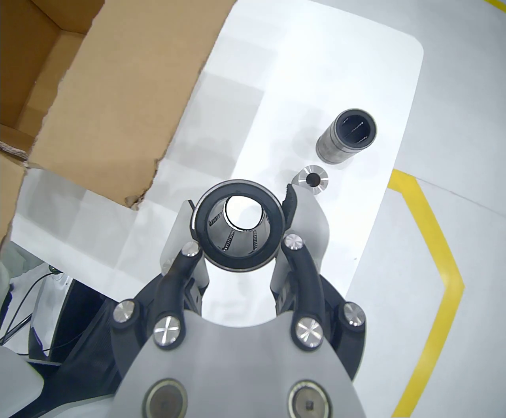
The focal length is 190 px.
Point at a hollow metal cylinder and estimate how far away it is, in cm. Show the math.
Position in the image: (352, 131)
Edge pixels: (316, 152), (372, 119)
Size in the image = sqrt((372 - 316)**2 + (152 - 119)**2) = 65 px
Physical size ~ 8.1 cm
Distance from the camera = focal length * physical size / size in the image = 190 * 8.1 / 65 = 23.7 cm
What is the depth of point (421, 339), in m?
0.767
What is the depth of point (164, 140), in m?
0.134
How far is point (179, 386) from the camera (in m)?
0.047
